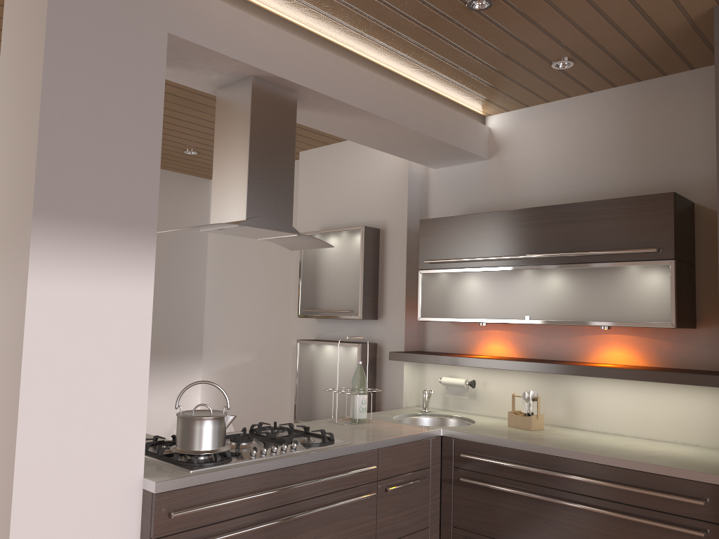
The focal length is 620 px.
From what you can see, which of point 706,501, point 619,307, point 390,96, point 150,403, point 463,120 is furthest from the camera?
point 150,403

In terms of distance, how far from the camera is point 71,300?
1.90 meters

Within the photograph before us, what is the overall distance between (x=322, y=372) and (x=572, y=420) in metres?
1.62

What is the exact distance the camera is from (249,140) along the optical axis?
8.27ft

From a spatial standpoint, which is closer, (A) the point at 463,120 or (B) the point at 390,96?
(B) the point at 390,96

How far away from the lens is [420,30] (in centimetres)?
269

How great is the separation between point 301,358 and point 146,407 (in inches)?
88.2

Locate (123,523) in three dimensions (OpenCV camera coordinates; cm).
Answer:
(-76, 82, 200)

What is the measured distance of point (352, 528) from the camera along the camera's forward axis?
266 cm

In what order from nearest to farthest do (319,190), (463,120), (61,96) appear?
(61,96)
(463,120)
(319,190)

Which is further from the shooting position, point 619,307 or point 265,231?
point 619,307

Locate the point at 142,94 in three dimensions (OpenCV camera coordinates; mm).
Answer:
(-731, -591, 2100)

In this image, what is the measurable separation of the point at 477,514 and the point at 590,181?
71.2 inches

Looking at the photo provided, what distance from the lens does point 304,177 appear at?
4.65m

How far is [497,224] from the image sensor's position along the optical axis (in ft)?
10.9

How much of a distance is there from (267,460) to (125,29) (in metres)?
1.61

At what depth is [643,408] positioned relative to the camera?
3.05 m

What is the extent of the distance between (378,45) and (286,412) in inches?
116

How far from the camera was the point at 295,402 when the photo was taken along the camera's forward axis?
428 cm

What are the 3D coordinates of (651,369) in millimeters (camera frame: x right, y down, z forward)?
(1327, 455, 2832)

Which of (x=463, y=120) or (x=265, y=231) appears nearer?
(x=265, y=231)

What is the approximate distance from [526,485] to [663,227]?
1312 millimetres

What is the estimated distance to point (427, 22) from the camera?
2621mm
